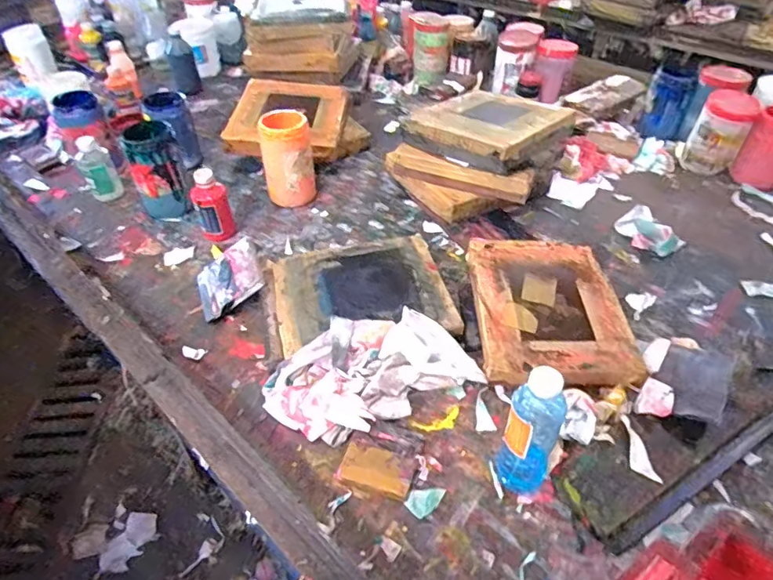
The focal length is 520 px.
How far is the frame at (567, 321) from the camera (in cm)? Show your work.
Endpoints: (470, 240), (644, 379)
Real size ≈ 33.6 cm
Size in pixels = √((644 - 470)² + (379 - 240)²) = 223 px
Distance = focal length · real size / size in pixels = 520 · 33.6 / 223 = 78.3 cm
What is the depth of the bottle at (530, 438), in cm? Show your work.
Endpoints: (549, 366), (514, 493)
Real size ≈ 14.4 cm
Size in pixels = √((549 - 514)² + (493 - 366)²) = 132 px
Distance = focal length · real size / size in pixels = 520 · 14.4 / 132 = 56.7 cm
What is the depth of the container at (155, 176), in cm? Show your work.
Endpoints: (139, 121), (175, 218)
Real size ≈ 19.9 cm
Size in pixels = √((175 - 139)² + (218 - 121)²) = 103 px
Distance = focal length · real size / size in pixels = 520 · 19.9 / 103 = 100.5 cm
